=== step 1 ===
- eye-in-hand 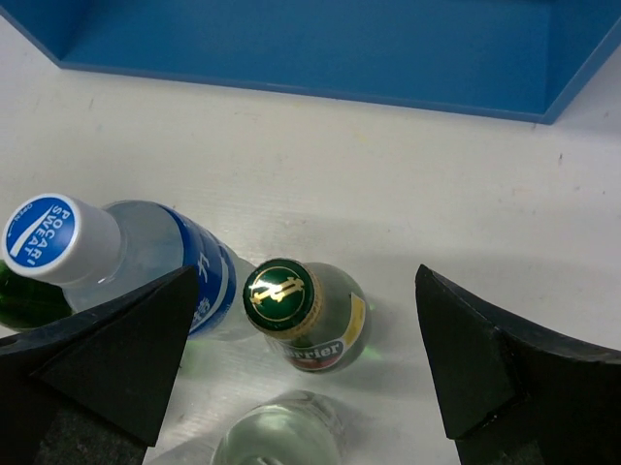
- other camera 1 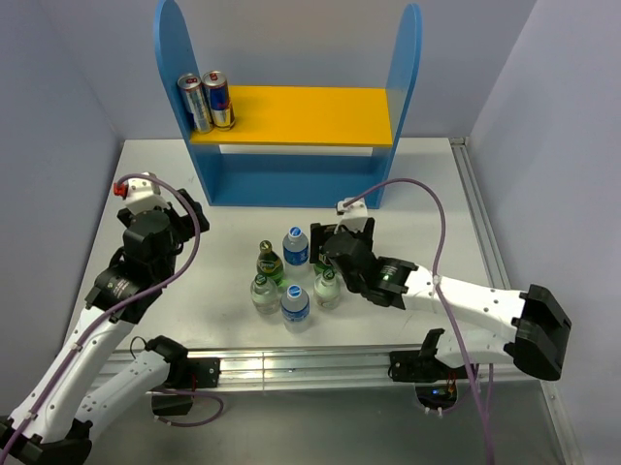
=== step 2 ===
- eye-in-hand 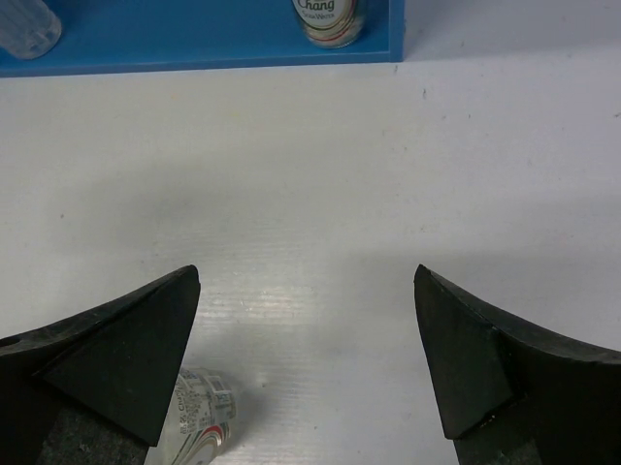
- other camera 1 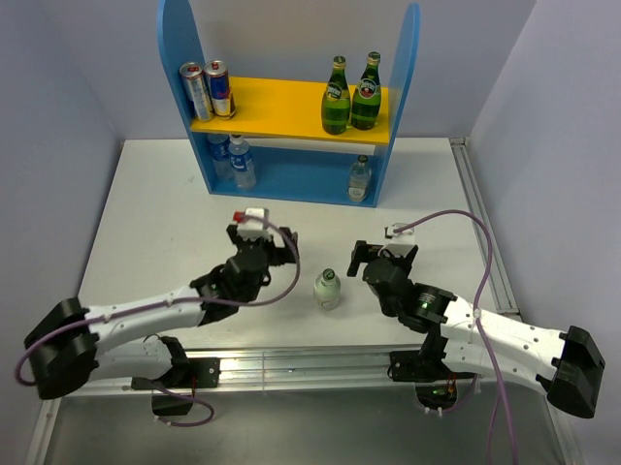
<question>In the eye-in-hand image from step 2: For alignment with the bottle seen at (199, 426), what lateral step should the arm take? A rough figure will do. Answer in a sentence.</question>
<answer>I need to move sideways to line up with the bottle seen at (199, 426), and the move is 58mm left.</answer>
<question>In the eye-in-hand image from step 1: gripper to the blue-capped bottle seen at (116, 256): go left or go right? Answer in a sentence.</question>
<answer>With the gripper as reference, the blue-capped bottle seen at (116, 256) sits to the left.</answer>
